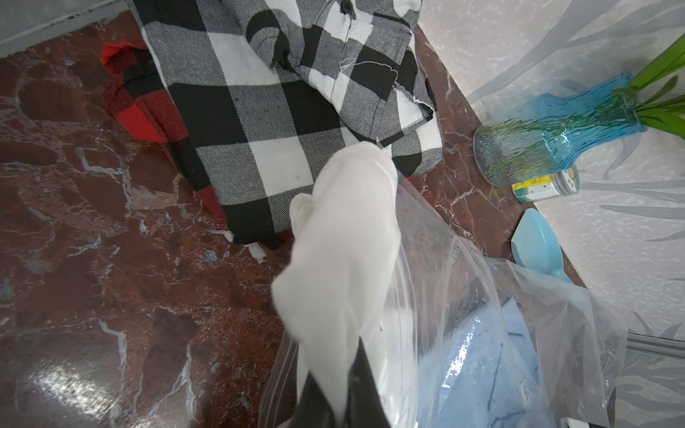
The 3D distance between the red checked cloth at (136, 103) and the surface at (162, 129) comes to 3cm.
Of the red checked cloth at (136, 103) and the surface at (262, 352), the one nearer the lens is the red checked cloth at (136, 103).
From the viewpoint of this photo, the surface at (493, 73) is 46cm away.
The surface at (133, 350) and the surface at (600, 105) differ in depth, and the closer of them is the surface at (133, 350).
